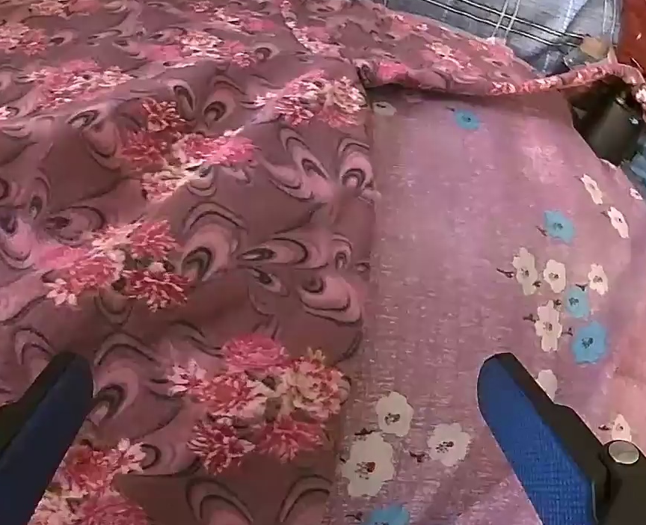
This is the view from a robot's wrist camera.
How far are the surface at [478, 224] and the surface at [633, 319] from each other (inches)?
About 5.5 inches, straight-line.
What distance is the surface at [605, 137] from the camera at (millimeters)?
It's about 364 millimeters away.
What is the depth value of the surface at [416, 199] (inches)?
The depth is 10.1 inches.
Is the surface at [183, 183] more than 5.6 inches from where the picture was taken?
yes
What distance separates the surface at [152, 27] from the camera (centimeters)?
It's roughly 28.8 centimeters from the lens.
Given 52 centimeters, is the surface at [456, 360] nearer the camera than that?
yes
